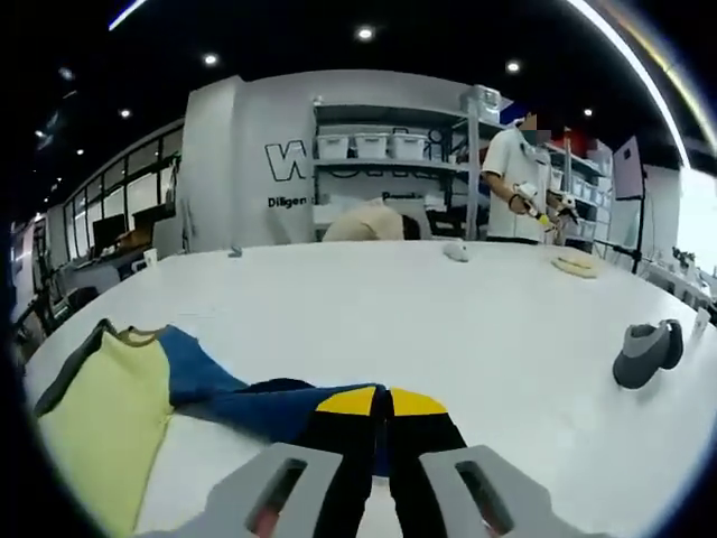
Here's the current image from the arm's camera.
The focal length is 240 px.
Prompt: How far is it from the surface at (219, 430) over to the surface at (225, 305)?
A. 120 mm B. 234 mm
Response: B.

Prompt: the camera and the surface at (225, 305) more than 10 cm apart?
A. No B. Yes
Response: B.

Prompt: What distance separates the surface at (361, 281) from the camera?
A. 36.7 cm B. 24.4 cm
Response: A.

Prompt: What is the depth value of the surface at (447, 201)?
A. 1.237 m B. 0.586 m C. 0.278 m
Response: A.

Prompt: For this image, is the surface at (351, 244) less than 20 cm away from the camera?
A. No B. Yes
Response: A.

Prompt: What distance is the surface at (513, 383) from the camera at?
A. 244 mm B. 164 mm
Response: B.

